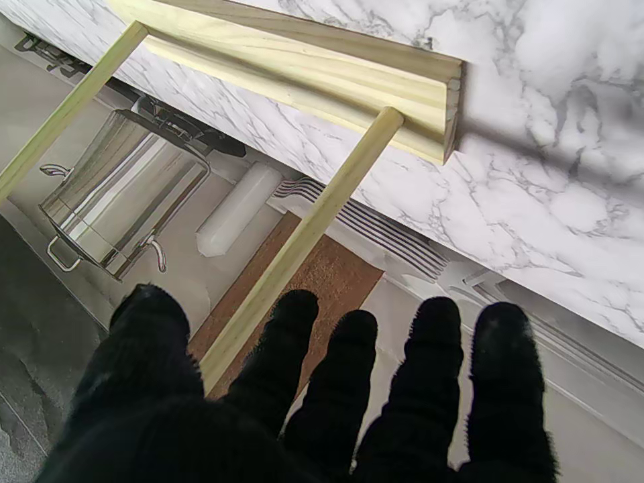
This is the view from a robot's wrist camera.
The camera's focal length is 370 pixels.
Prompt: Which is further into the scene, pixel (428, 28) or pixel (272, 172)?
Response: It's pixel (272, 172).

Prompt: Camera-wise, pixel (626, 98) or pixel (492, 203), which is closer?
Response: That would be pixel (626, 98).

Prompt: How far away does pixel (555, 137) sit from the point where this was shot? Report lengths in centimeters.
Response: About 19.4cm.

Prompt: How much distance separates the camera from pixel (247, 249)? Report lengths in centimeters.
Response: I'd say 53.6cm.

